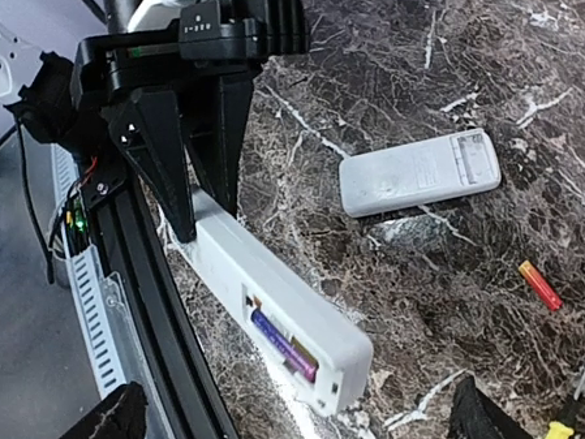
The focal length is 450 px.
**Question:** What's the distance to the reddish-purple battery at pixel 284,347 from the camera position? No need to be exact.
**Answer:** Maybe 7 in.

**Question:** Is pixel 516,368 more remote from the camera than pixel 25,386?
**Answer:** nope

**Question:** How far from the camera would you say the loose red battery at pixel 540,284 is? No need to be exact.
**Answer:** The loose red battery at pixel 540,284 sits about 11 in away.

**Question:** From the camera's point of view, is pixel 90,54 more than 3 in away?
**Answer:** yep

